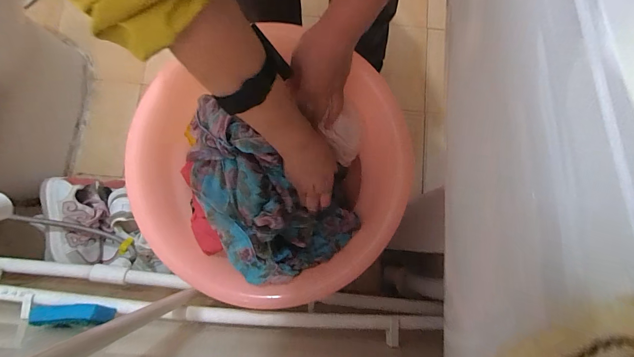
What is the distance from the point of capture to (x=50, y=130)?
79.1 cm

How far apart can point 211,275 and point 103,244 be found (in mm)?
546

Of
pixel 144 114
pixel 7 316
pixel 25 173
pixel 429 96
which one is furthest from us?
pixel 429 96

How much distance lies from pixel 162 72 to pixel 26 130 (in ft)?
1.786

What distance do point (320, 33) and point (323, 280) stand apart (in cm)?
33.4

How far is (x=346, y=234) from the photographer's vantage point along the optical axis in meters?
0.474

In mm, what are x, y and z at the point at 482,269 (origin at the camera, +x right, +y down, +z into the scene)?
(62, 34, 112)

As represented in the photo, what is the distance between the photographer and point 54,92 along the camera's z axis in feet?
2.625

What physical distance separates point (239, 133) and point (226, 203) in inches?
3.85

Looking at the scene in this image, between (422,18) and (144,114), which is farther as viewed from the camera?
(422,18)

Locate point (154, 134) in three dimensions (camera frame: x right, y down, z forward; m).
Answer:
(-0.235, -0.063, 0.437)

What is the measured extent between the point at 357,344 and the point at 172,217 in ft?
1.160

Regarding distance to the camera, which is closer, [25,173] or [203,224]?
[203,224]

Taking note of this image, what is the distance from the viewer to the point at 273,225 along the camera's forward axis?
0.407 m

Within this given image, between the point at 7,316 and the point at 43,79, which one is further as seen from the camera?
the point at 43,79

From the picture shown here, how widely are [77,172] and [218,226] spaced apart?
29.76 inches

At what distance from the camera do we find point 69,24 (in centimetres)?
102.5

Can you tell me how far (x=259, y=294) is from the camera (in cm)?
44.2

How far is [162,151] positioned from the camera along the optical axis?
1.482 ft

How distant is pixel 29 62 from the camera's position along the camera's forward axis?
72.3 centimetres

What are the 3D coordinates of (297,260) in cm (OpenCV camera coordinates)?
(-3.1, 12.8, 47.4)

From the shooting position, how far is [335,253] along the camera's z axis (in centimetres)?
46.4

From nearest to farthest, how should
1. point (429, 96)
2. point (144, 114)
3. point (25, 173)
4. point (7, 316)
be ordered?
point (144, 114)
point (7, 316)
point (25, 173)
point (429, 96)
